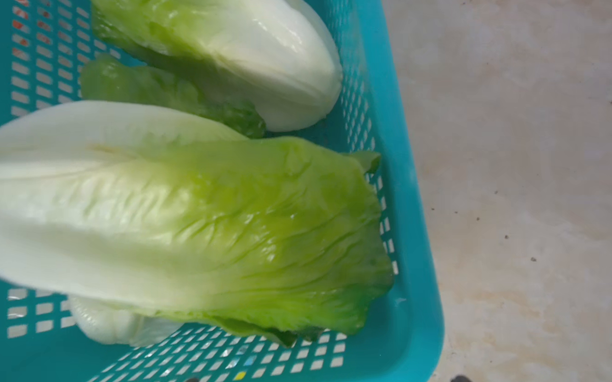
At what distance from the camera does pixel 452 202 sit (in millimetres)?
228

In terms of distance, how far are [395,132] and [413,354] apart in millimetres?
92

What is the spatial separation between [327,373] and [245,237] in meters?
0.08

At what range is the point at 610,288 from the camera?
0.19 meters

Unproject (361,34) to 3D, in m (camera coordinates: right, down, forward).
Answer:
(0.029, -0.072, 0.156)

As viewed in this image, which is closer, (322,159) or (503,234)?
(322,159)

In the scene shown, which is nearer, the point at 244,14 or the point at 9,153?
the point at 9,153

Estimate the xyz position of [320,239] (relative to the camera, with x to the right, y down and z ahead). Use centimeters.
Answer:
(0.6, 1.9, 12.4)

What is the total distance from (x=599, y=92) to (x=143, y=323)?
34.8 cm

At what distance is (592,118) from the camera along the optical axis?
21.4 cm

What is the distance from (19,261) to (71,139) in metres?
0.04

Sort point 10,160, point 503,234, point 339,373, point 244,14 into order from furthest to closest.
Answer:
1. point 503,234
2. point 244,14
3. point 339,373
4. point 10,160

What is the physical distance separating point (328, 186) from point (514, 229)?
169 millimetres

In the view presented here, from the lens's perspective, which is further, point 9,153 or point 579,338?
point 579,338

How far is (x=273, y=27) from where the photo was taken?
0.604ft

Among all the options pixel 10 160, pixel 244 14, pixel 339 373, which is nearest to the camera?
pixel 10 160

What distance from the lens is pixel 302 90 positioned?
195mm

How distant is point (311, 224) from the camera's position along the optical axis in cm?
12.3

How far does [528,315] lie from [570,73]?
0.17 metres

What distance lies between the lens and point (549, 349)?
193mm

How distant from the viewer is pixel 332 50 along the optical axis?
19.6cm

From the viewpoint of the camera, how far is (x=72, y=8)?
0.841 feet

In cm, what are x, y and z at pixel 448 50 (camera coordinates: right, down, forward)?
(11.9, -10.8, 25.2)
